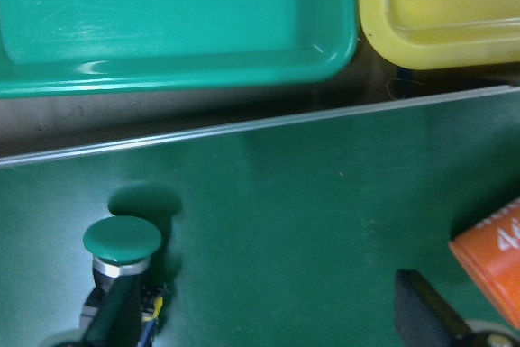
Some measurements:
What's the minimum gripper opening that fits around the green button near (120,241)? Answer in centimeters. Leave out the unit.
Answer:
2.3
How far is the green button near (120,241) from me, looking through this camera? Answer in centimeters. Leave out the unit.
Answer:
20.7
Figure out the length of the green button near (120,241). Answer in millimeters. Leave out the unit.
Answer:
38
